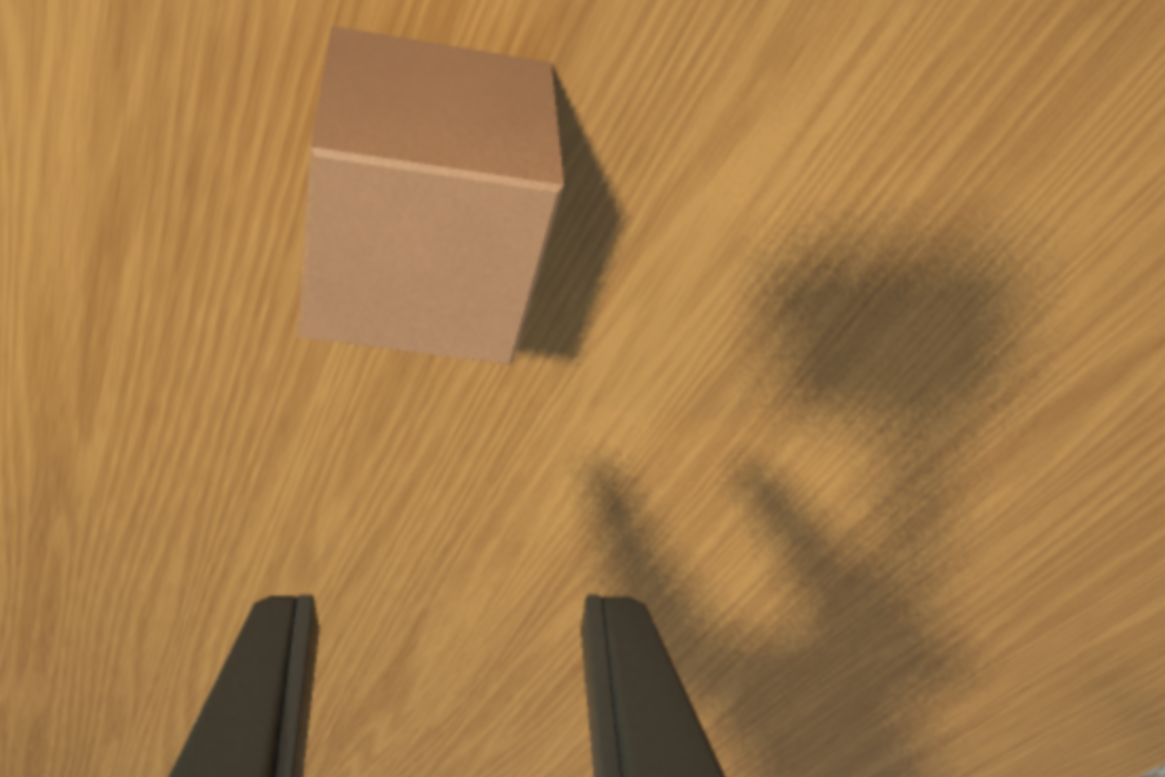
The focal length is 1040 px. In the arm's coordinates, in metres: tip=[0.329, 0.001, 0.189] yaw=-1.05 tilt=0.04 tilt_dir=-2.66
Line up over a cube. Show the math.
Cube: at (427, 197)
Where the gripper would land: (455, 183)
Offset right in the image ≈ -0.005 m
Offset up in the image ≈ -0.003 m
Image right, in the arm's axes = (cos(yaw), sin(yaw)) = (cos(-1.05), sin(-1.05)) = (0.498, -0.867)
Image up, in the arm's axes = (-sin(yaw), cos(yaw)) = (0.867, 0.498)
Move = offset right · image right + offset up · image up = -0.005 · (0.498, -0.867) + (-0.003) · (0.867, 0.498) = (-0.005, 0.003) m
Target = tip + move = (0.329, 0.001) + (-0.005, 0.003) = (0.324, 0.004) m
Length of the move = √((-0.005)² + 0.003²) = 0.006 m
Lined up before the move (within 0.02 m)? 0.006 < 0.02, so yes
